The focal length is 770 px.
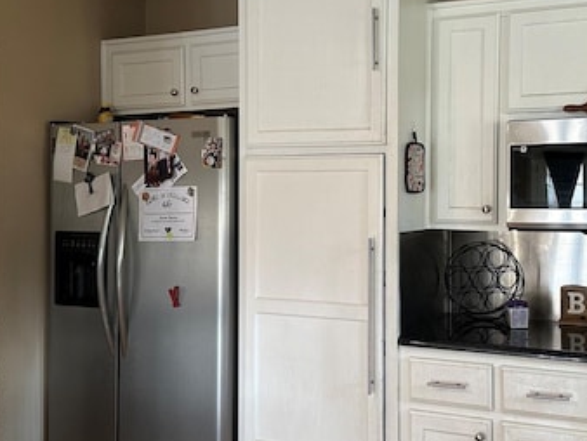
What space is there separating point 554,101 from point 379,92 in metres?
0.64

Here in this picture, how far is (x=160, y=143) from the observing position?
306cm

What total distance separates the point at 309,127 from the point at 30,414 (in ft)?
5.59

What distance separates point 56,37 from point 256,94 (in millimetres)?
1063

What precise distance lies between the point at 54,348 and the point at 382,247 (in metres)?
1.52

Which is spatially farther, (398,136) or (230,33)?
(230,33)

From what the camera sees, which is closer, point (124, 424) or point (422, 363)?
point (422, 363)

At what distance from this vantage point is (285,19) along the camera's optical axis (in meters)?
2.87

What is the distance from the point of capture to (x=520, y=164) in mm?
2689

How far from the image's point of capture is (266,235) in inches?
115

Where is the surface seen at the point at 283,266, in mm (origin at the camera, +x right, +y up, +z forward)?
(-32, -170, 2887)

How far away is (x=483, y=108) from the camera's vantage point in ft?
9.26

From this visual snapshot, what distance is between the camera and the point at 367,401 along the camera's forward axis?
2.75 meters

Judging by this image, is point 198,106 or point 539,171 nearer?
point 539,171

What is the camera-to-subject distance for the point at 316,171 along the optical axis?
2819 mm

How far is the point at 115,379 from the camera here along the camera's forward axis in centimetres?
318

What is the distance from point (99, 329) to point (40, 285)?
359 mm

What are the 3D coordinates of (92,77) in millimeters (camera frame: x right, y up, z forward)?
(-915, 659, 3613)

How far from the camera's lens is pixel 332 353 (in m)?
2.81

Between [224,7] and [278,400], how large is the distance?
6.21 feet

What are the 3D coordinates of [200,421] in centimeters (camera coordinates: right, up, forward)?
(-35, -77, 302)
